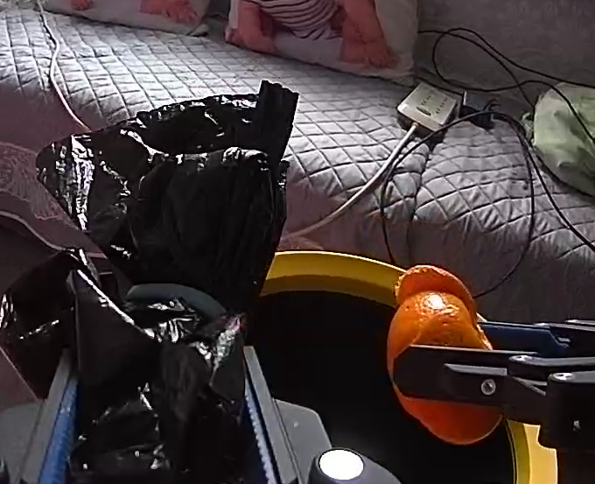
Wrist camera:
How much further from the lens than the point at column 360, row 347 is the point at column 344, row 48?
572 mm
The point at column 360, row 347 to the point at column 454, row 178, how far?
401 mm
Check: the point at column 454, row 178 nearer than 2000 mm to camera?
yes
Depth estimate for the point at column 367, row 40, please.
964 mm
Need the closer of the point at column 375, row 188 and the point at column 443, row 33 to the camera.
the point at column 375, row 188
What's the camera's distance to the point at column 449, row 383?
174 mm
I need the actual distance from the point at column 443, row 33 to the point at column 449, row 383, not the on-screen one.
1065 mm
